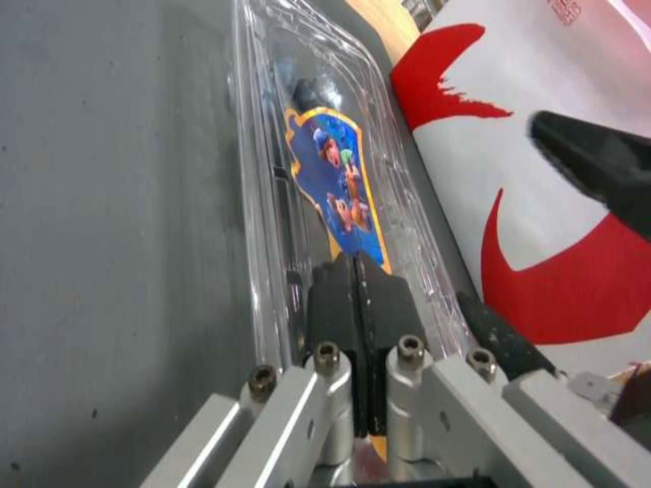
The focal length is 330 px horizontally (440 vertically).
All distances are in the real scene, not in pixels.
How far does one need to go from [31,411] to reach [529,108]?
32.6 cm

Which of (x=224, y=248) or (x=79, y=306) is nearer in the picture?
(x=79, y=306)

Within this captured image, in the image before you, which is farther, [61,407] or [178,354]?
[178,354]

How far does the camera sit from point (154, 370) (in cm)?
9.7

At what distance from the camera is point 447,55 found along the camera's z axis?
333 mm

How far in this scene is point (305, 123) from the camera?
0.196m

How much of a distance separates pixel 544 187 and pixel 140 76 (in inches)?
10.92

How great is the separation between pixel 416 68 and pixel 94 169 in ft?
1.094

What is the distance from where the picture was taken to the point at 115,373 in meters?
0.090

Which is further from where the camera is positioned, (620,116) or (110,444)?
(620,116)

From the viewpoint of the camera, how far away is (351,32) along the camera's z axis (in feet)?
1.112

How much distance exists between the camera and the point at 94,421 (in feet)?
0.271

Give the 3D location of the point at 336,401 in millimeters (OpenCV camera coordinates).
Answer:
(3, 33, 93)

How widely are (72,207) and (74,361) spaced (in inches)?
1.33

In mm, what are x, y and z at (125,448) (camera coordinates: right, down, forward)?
(-52, 40, 85)

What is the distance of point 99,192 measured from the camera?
10.2 centimetres

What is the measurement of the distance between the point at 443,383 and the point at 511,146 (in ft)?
0.822

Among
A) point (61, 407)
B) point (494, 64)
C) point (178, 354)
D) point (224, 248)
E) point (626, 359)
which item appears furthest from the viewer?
point (494, 64)

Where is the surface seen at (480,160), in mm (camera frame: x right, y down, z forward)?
(140, -58, 297)

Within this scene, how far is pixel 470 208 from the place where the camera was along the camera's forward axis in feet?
1.004

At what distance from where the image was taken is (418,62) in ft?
1.170

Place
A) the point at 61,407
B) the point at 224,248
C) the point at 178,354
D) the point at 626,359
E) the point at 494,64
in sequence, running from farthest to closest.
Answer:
the point at 494,64 → the point at 626,359 → the point at 224,248 → the point at 178,354 → the point at 61,407

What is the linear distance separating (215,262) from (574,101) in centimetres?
27.3
